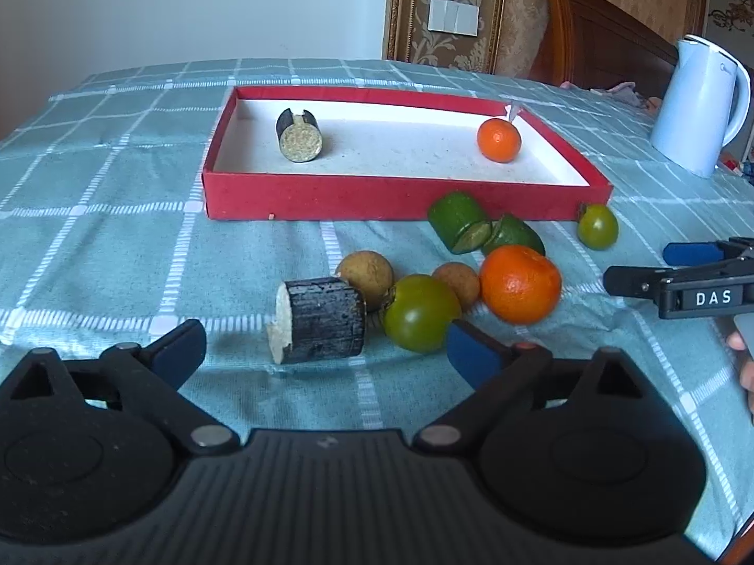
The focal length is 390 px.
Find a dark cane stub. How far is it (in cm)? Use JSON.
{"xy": [298, 138], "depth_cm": 29.6}
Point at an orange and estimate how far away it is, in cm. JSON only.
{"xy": [499, 140], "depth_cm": 32.9}
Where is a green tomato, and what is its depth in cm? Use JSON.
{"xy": [418, 313], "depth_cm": 15.5}
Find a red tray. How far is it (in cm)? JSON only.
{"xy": [390, 211], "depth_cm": 24.6}
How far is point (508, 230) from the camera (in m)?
0.213
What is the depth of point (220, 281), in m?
0.202
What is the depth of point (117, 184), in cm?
27.7
